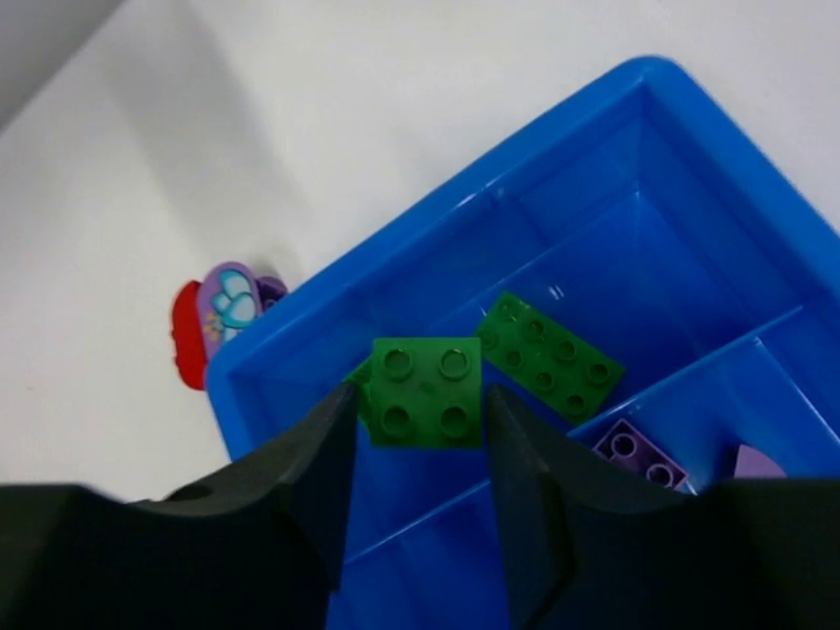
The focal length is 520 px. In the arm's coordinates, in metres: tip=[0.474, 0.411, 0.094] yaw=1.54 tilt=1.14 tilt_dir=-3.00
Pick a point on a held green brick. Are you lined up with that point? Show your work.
Held green brick: at (423, 391)
Where the gripper would land, going straight down: (419, 396)
Error right in the image ≈ 0.003 m
Error up in the image ≈ 0.000 m
Image right, in the arm's axes = (cos(yaw), sin(yaw)) = (cos(1.54), sin(1.54)) = (0.031, 1.000)
Image up, in the arm's axes = (-sin(yaw), cos(yaw)) = (-1.000, 0.031)
Move = error right * image right + error up * image up = 0.003 * (0.031, 1.000) + 0.000 * (-1.000, 0.031) = (0.000, 0.003) m
Goal = tip + move = (0.474, 0.411) + (0.000, 0.003) = (0.474, 0.414) m
Distance to move = sqrt(0.000^2 + 0.003^2) = 0.003 m
Lined up (within 0.02 m)? 0.003 < 0.02, so yes
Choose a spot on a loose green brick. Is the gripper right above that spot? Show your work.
Loose green brick: at (550, 361)
Where the gripper would land, going straight down: (419, 396)
Error right in the image ≈ 0.028 m
Error up in the image ≈ 0.022 m
Image right, in the arm's axes = (cos(yaw), sin(yaw)) = (cos(1.54), sin(1.54)) = (0.031, 1.000)
Image up, in the arm's axes = (-sin(yaw), cos(yaw)) = (-1.000, 0.031)
Move = error right * image right + error up * image up = 0.028 * (0.031, 1.000) + 0.022 * (-1.000, 0.031) = (-0.021, 0.029) m
Goal = tip + move = (0.474, 0.411) + (-0.021, 0.029) = (0.453, 0.440) m
Distance to move = sqrt((-0.021)^2 + 0.029^2) = 0.036 m
Lined up (within 0.02 m)? 0.036 >= 0.02, so no
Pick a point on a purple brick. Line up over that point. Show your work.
Purple brick: at (637, 454)
Where the gripper would land, going straight down: (419, 396)
Error right in the image ≈ 0.060 m
Error up in the image ≈ -0.017 m
Image right, in the arm's axes = (cos(yaw), sin(yaw)) = (cos(1.54), sin(1.54)) = (0.031, 1.000)
Image up, in the arm's axes = (-sin(yaw), cos(yaw)) = (-1.000, 0.031)
Move = error right * image right + error up * image up = 0.060 * (0.031, 1.000) + (-0.017) * (-1.000, 0.031) = (0.019, 0.059) m
Goal = tip + move = (0.474, 0.411) + (0.019, 0.059) = (0.493, 0.470) m
Distance to move = sqrt(0.019^2 + 0.059^2) = 0.062 m
Lined up before moving (within 0.02 m)? 0.062 >= 0.02, so no
